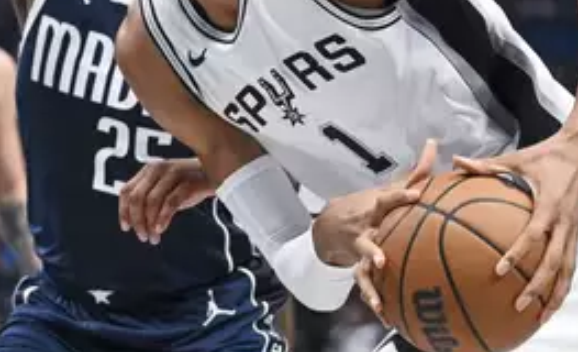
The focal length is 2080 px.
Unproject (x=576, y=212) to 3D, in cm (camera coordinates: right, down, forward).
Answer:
(44, 6, 322)

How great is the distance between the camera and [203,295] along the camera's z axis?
4623 mm

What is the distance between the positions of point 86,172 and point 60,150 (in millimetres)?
79

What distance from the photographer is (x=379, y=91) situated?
3.65m

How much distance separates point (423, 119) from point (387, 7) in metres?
0.22

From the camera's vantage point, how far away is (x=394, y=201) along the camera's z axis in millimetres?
3325

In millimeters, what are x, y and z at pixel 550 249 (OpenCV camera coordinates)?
(398, 112, 3170)

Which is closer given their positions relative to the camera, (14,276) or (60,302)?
(60,302)

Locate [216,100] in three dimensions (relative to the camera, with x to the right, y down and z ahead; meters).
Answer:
(-0.13, -0.14, 3.84)

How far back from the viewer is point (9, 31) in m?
25.0

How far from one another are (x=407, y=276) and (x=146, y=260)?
4.60 ft

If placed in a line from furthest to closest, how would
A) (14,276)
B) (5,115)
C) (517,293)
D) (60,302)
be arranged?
(14,276) > (5,115) > (60,302) > (517,293)

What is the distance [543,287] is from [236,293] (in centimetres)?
160

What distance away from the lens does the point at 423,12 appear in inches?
144

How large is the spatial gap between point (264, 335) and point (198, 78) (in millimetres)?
1022

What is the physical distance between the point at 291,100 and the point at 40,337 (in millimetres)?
1116

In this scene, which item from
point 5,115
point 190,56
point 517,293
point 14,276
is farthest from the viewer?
point 14,276

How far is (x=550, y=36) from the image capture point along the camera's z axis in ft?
89.0

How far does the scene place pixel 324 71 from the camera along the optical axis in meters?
3.63

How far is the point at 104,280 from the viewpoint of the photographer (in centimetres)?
455

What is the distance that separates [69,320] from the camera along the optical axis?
4.54 meters

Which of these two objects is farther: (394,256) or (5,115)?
(5,115)

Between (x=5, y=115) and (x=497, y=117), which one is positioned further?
(x=5, y=115)
